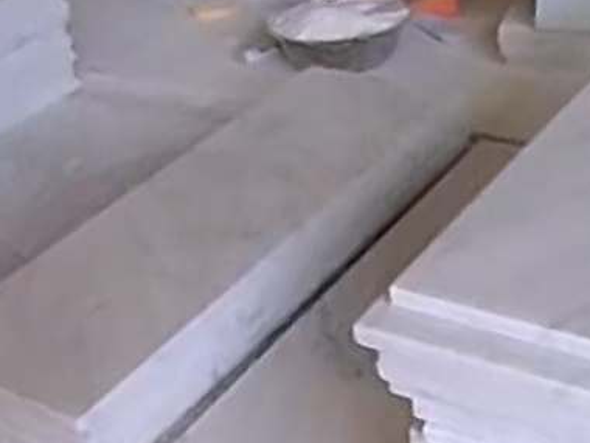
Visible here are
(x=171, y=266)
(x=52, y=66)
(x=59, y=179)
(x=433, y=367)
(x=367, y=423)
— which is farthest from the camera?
(x=52, y=66)

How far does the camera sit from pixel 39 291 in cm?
76.5

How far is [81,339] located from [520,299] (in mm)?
318

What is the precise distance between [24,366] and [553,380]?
35.9 cm

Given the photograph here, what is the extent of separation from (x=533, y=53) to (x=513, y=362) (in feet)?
2.202

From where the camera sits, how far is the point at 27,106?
3.792ft

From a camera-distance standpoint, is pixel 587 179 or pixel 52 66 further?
pixel 52 66

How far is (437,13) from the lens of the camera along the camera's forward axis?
119.3cm

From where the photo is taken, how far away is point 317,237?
80.9cm

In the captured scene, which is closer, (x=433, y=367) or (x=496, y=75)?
(x=433, y=367)

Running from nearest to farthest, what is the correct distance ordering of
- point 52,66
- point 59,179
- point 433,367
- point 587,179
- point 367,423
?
point 433,367 < point 587,179 < point 367,423 < point 59,179 < point 52,66

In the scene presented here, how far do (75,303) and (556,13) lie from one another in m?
0.559

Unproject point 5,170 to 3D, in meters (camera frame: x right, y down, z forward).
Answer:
(-0.271, -0.048, 1.083)

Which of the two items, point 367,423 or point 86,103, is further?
point 86,103

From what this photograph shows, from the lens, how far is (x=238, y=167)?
0.875 meters

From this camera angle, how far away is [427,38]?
3.776 feet

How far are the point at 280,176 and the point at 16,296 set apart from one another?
21.4 cm

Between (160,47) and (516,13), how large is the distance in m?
0.421

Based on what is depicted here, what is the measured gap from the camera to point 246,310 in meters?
0.758

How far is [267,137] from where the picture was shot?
0.920 metres

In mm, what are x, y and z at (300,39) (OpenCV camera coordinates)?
(5, -177, 1106)

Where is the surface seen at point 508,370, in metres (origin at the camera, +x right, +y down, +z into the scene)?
(0.090, 0.063, 0.479)

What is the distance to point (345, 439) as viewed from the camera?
66.8 centimetres
